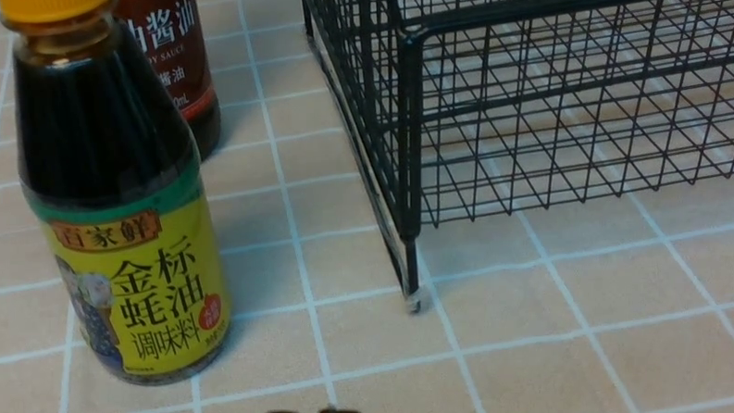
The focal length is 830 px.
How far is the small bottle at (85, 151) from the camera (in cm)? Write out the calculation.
True size ≈ 5.1 cm
Edge pixels: (19, 165), (190, 129)
Size in pixels = √((190 - 19)² + (165 - 129)²) = 175 px
Distance from the camera = focal length · true size / size in pixels = 830 · 5.1 / 175 = 24.2 cm
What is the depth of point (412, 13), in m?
0.492
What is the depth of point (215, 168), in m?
0.401
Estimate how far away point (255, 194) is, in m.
0.384
